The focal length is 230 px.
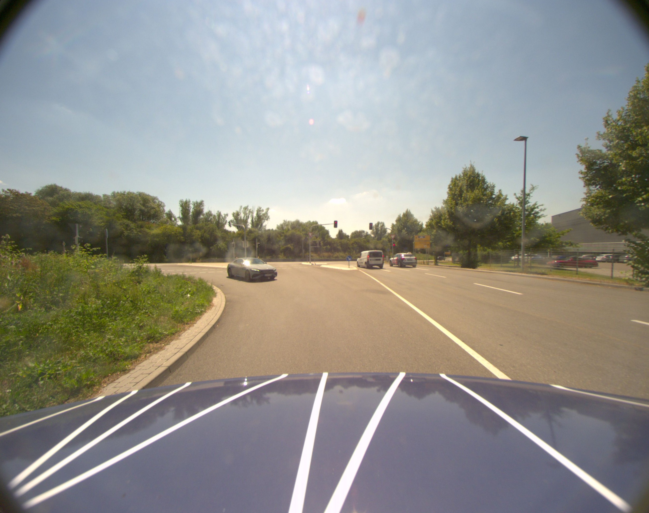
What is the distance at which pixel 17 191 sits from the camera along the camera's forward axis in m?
31.9

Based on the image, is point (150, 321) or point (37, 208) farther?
point (37, 208)

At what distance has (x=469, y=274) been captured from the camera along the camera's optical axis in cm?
1566

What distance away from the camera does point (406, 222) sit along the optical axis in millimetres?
48815

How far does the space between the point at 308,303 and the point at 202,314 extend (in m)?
3.38

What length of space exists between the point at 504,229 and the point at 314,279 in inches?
699

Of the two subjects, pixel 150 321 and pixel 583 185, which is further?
pixel 583 185

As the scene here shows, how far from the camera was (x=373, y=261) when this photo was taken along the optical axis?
2276 cm

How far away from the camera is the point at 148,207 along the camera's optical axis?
49.2 m

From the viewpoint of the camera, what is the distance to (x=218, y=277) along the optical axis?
17.0 meters

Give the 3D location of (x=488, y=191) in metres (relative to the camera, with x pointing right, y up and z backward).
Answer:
(14.45, 5.92, -20.20)

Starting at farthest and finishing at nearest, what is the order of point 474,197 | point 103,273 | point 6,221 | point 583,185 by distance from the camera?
point 6,221, point 474,197, point 583,185, point 103,273

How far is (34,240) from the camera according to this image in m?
33.2

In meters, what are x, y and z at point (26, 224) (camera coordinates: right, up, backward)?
(-41.70, 4.88, -31.79)

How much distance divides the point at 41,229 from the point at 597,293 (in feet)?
183

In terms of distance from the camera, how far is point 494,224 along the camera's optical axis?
1935 centimetres

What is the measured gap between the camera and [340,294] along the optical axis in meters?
9.54

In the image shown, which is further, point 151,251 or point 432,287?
point 151,251

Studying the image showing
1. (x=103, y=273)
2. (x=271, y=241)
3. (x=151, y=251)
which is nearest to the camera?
(x=103, y=273)

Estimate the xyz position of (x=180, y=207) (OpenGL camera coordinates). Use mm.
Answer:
(-33904, 12087, -53291)

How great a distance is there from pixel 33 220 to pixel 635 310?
2258 inches

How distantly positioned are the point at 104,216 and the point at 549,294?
5559cm

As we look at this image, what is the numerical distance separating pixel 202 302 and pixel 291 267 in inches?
739
